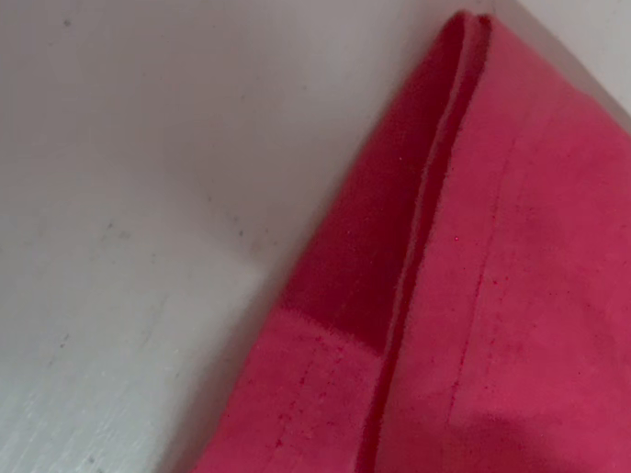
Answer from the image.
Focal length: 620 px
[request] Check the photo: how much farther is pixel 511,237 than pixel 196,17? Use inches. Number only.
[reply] 0.9
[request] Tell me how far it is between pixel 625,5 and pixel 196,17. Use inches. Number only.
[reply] 4.2
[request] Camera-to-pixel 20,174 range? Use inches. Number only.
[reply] 4.7
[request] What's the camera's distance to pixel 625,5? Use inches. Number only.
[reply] 5.8
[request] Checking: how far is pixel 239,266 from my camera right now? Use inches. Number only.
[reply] 5.2
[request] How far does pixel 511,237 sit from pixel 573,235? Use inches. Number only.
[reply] 0.7
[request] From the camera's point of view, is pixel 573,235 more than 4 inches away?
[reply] Yes.
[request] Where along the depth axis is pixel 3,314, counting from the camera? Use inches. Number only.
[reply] 4.8
